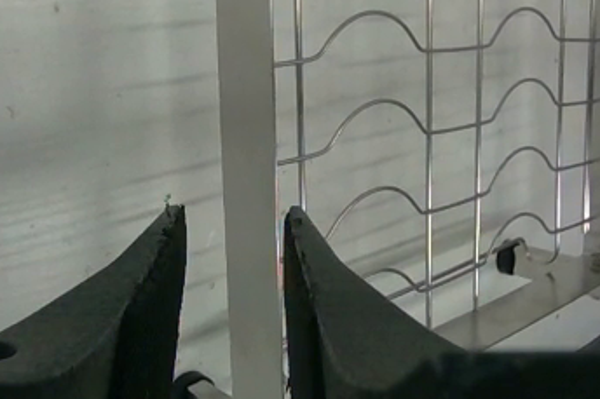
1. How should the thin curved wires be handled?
Gently, without bending them.
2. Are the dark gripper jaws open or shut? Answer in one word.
Open
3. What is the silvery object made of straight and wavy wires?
It is a metal wire rack.
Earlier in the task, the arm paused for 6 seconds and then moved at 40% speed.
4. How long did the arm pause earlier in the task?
The arm paused for 6 seconds.
5. Does the dish rack at pixel (x=447, y=32) appear on the left or right relative to the tool tip?
Right.
